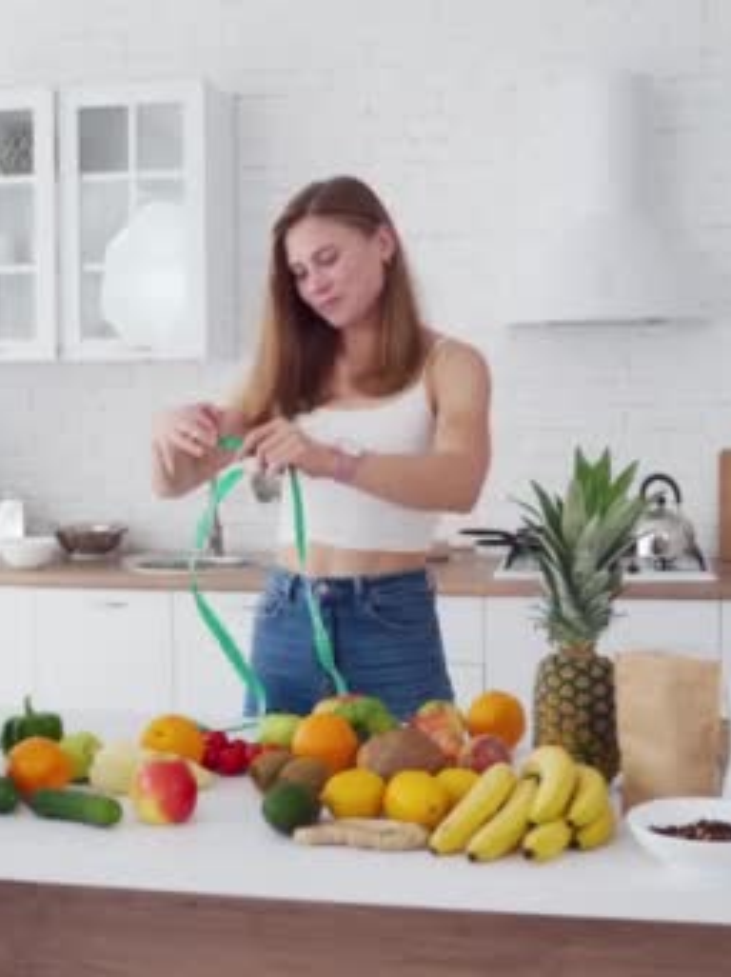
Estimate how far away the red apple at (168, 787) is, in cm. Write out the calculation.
Edge pixels: (164, 757), (164, 825)
Actual size ≈ 8.2 cm
Size in pixels = 825 − 757 = 68 px
Focal length ≈ 1480 px
Distance from the camera = focal length × actual size ÷ size in pixels = 1480 × 8.2 ÷ 68 = 178.5 cm
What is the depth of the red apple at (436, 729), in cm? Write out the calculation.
Edge pixels: (418, 709), (465, 750)
Actual size ≈ 8.2 cm
Size in pixels = √((465 − 418)² + (750 − 709)²) = 62 px
Distance from the camera = focal length × actual size ÷ size in pixels = 1480 × 8.2 ÷ 62 = 195.7 cm
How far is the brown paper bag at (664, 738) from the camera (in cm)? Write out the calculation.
Edge pixels: (668, 651), (668, 798)
Actual size ≈ 18.1 cm
Size in pixels = 798 − 651 = 147 px
Distance from the camera = focal length × actual size ÷ size in pixels = 1480 × 18.1 ÷ 147 = 182.2 cm
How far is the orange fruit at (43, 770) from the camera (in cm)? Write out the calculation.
Edge pixels: (5, 767), (72, 767)
Actual size ≈ 8.6 cm
Size in pixels = 72 − 5 = 67 px
Distance from the camera = focal length × actual size ÷ size in pixels = 1480 × 8.6 ÷ 67 = 190.0 cm
